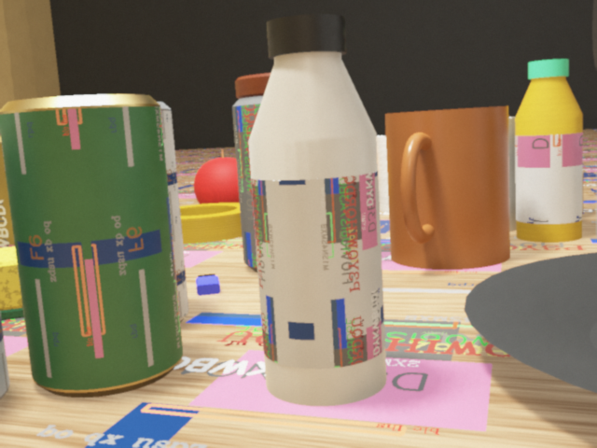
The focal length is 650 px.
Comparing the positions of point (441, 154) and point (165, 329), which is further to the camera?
point (441, 154)

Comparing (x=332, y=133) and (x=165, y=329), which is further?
(x=165, y=329)

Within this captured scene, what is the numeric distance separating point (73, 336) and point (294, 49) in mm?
142

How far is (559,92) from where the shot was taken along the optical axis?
0.51m

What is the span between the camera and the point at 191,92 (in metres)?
3.45

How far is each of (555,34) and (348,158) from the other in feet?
9.72

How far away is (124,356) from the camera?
0.874 feet

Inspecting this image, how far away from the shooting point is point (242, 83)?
453 mm

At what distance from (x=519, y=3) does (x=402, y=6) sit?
1.695 feet

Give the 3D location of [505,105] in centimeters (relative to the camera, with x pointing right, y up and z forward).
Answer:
(94.1, 54.2, 297.3)

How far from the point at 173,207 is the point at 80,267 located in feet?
0.33

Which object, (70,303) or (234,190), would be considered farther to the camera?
(234,190)

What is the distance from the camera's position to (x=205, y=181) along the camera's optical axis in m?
0.77

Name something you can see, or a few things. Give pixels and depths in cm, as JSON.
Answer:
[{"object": "can", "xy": [92, 241], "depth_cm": 25.6}, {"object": "plug", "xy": [207, 285], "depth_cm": 42.2}]

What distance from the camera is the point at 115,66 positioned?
11.696 feet

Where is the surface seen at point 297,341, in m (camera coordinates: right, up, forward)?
(-0.001, -0.044, 0.245)

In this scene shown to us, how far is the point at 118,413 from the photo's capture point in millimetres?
253

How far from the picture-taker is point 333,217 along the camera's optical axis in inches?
9.32
